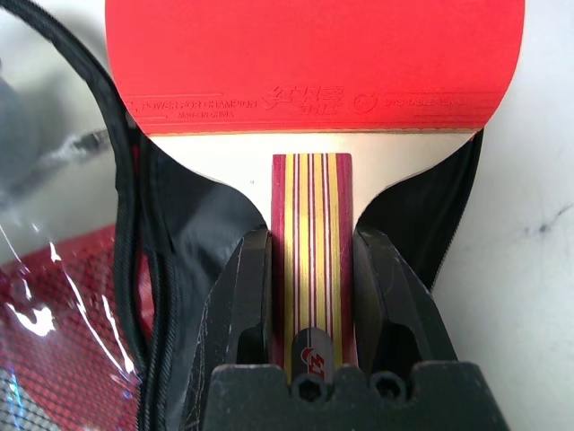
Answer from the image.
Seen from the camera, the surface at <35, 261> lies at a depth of 0.174 meters.
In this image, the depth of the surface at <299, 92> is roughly 0.115 meters.
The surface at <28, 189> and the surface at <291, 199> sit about 0.163 meters from each other.
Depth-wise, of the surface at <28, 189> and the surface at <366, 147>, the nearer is the surface at <366, 147>.
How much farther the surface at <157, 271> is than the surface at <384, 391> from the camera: 0.098 meters.
